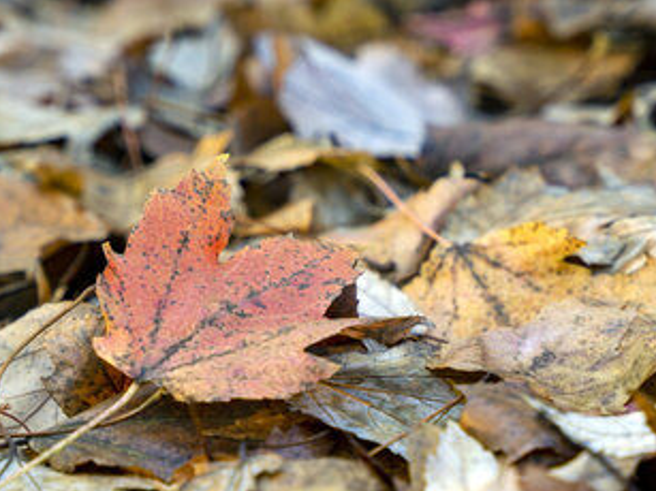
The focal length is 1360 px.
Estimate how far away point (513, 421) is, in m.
0.25
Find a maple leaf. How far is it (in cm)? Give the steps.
Location: (216, 302)
Opposite edges: (103, 272), (349, 325)
Apparent span = sqrt((349 - 103)^2 + (325 - 272)^2) = 252 px
Physical span: about 4.9 cm
Distance = focal length * physical span / apparent span = 1360 * 4.9 / 252 = 26.4 cm
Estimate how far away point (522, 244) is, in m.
0.30
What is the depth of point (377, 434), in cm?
27.0
